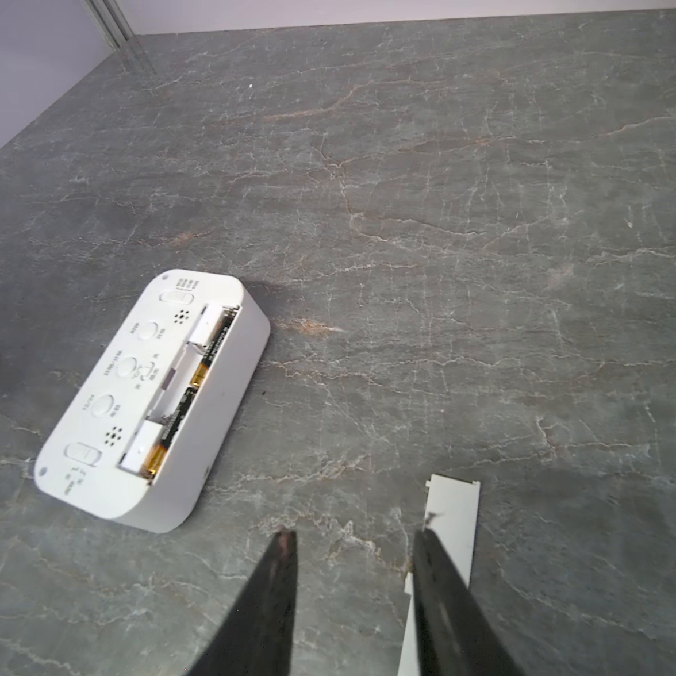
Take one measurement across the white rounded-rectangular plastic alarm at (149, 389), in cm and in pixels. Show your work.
Real size ~ 8.4 cm
Edges: (96, 365), (229, 426)
Apparent size = sqrt((229 - 96)**2 + (426 - 365)**2) = 146 px
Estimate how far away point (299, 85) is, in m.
0.447
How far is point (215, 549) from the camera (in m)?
0.207
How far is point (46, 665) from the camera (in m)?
0.196
